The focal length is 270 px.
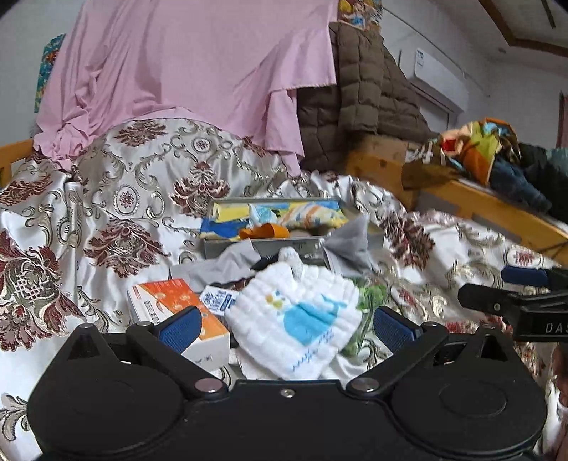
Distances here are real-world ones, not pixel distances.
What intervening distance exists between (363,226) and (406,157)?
1.812 ft

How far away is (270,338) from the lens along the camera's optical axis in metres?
0.24

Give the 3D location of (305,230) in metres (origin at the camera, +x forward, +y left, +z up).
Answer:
(0.535, -0.043, 0.000)

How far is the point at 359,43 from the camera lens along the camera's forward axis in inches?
31.59

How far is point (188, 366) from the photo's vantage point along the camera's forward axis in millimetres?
65

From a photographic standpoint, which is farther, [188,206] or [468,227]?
[188,206]

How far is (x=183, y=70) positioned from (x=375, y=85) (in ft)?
2.54

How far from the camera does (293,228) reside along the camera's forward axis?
21.17 inches

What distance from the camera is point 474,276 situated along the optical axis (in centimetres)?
38.5

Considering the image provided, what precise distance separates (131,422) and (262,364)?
0.705ft

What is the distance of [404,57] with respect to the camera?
4.619ft

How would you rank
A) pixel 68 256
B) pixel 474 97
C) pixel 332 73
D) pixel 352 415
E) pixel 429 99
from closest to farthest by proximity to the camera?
pixel 352 415 < pixel 68 256 < pixel 332 73 < pixel 429 99 < pixel 474 97

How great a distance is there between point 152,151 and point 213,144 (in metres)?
0.18

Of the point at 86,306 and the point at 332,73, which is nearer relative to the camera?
the point at 86,306

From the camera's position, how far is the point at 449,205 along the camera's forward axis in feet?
1.94

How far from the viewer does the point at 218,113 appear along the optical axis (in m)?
1.06

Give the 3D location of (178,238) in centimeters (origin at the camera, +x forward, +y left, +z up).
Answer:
(50.9, 21.3, -1.5)
